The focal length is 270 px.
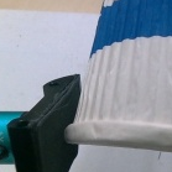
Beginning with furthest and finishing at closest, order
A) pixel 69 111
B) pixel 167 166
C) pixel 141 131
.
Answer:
pixel 167 166, pixel 69 111, pixel 141 131

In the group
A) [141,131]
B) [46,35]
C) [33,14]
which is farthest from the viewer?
[33,14]

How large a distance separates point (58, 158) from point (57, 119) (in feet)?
0.04

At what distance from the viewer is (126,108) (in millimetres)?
69

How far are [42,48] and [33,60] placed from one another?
0.086ft

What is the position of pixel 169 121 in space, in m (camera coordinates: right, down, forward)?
(0.020, 0.009, 0.062)

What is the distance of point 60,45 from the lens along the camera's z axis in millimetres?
409

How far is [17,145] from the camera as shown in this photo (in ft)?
0.26

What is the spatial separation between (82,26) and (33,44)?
0.08 metres

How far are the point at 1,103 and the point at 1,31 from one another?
0.559 ft

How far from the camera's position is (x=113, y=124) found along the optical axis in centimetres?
6.9

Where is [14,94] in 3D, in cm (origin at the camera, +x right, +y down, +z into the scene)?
(-8.0, 1.0, 34.0)

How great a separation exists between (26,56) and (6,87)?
64 millimetres

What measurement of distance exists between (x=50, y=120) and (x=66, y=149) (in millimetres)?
14

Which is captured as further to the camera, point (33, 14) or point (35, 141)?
point (33, 14)

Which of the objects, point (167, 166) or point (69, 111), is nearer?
point (69, 111)

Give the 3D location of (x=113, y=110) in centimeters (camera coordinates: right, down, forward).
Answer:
(0.7, 0.6, 7.1)

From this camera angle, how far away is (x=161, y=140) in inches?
2.43

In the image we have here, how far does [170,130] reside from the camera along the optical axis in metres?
0.06

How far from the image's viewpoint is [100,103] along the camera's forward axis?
0.07 metres

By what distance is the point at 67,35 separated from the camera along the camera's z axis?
1.408 ft

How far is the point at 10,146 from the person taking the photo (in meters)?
0.09
